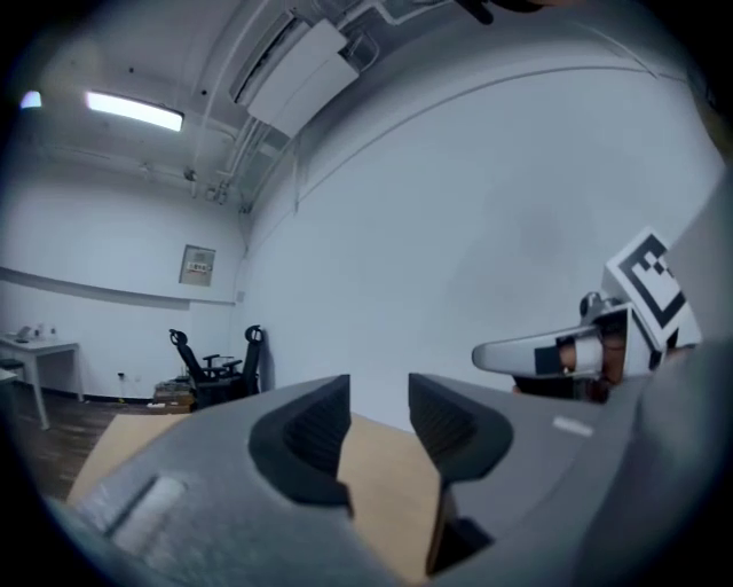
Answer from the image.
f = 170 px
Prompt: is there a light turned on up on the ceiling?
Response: yes, there is

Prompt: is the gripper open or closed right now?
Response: the gripper is open, with a gap between its fingers.

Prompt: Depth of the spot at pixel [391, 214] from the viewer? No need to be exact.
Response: 662 millimeters

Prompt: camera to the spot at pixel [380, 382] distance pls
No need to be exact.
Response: 608 millimeters

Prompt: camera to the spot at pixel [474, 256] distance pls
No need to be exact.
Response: 455 millimeters

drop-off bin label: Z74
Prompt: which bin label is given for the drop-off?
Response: the drop-off bin label is Z74.

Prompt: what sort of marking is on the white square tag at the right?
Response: a black and white blocky square code

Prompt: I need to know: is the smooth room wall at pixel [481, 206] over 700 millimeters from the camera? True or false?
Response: false

